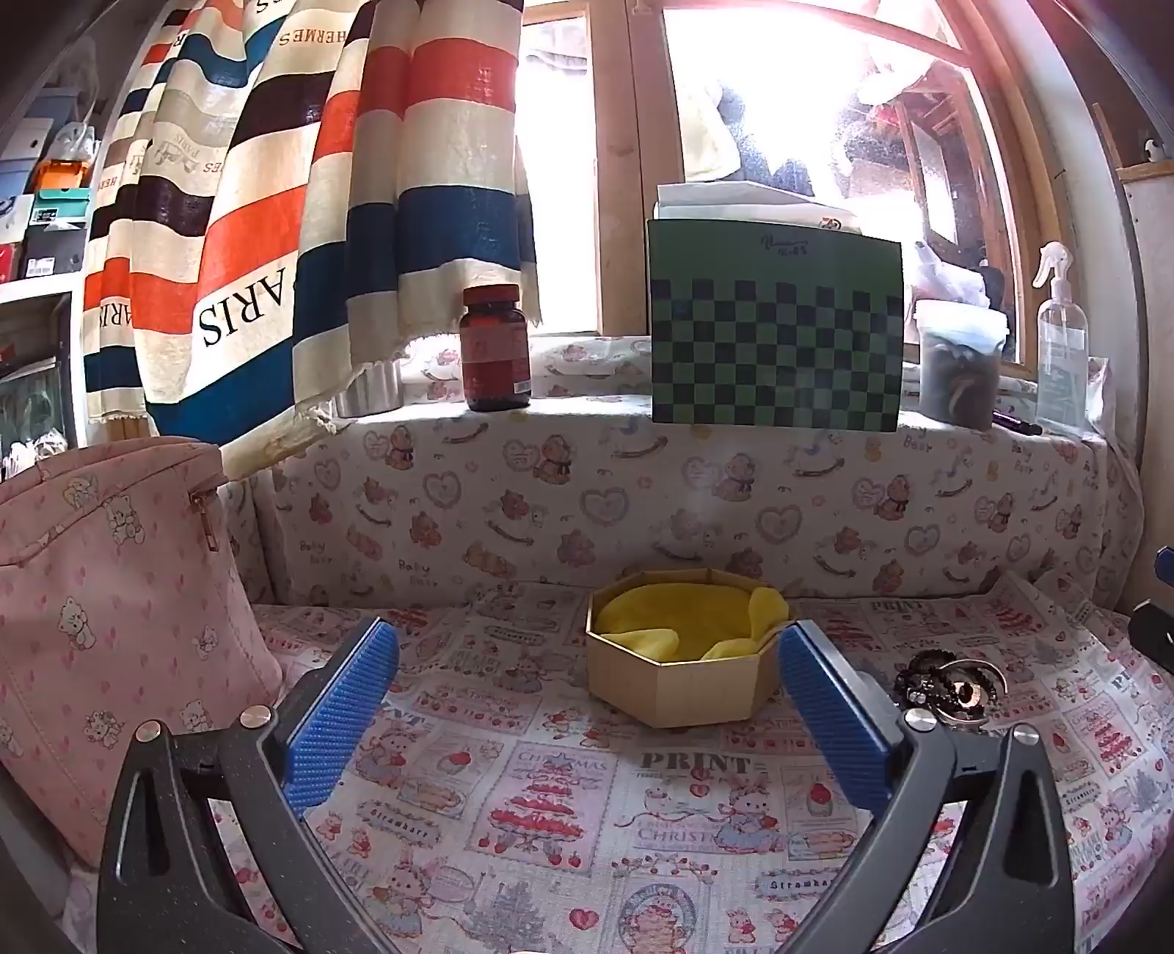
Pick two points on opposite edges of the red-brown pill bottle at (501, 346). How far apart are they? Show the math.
True size ≈ 5.6 cm
Edge pixels: (460, 350), (529, 345)
Apparent size = √((529 - 460)² + (350 - 345)²) = 69 px
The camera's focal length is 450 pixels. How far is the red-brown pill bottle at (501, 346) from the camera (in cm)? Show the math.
Depth = focal length × true size / apparent size = 450 × 5.6 / 69 = 36.5 cm
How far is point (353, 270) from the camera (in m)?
0.250
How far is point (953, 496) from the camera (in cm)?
27.8
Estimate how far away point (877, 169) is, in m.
0.751
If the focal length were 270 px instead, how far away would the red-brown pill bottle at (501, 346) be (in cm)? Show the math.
Depth = focal length × true size / apparent size = 270 × 5.6 / 69 = 21.9 cm
